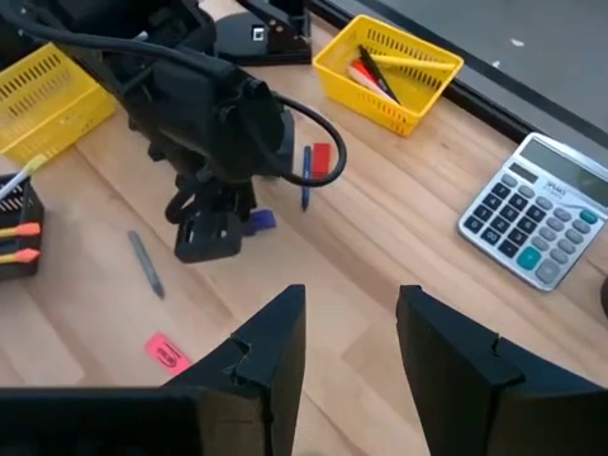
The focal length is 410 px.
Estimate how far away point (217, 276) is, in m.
0.437
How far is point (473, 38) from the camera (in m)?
1.767
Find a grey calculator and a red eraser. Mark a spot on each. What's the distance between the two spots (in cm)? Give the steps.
Grey calculator: at (532, 221), depth ≈ 43.6 cm
Red eraser: at (322, 150), depth ≈ 50.3 cm
Offset in the image plane ≈ 24.0 cm
Depth offset = 50.3 - 43.6 = 6.7 cm
Total distance = √(offset in the image plane² + depth offset²) = √(24.0² + 6.7²) = 24.9 cm
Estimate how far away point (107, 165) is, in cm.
50.7
